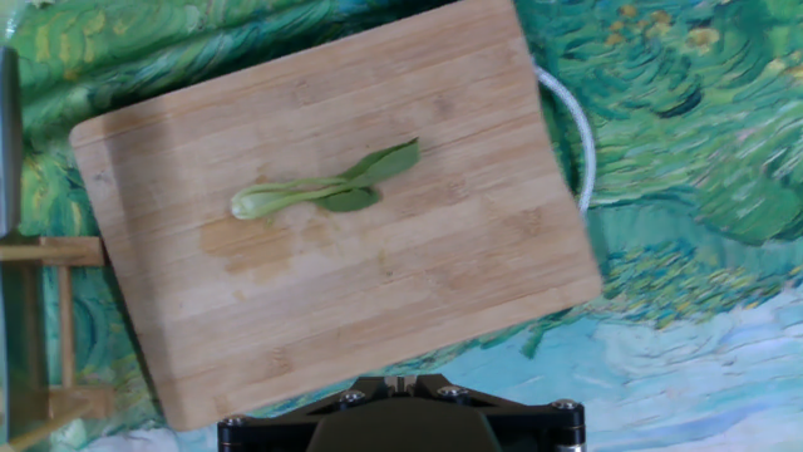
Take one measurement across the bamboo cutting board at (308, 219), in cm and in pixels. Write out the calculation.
Physical size: about 28.7 cm
Edges: (119, 281), (549, 141)
Apparent size = sqrt((549 - 119)^2 + (281 - 141)^2) = 452 px
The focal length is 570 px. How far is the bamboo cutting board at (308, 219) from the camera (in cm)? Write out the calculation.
Distance = focal length * physical size / apparent size = 570 * 28.7 / 452 = 36.2 cm
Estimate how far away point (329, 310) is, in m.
0.361
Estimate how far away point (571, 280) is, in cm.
36.4
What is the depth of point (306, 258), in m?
0.361
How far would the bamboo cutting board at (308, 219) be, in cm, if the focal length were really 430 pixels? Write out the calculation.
Distance = focal length * physical size / apparent size = 430 * 28.7 / 452 = 27.3 cm
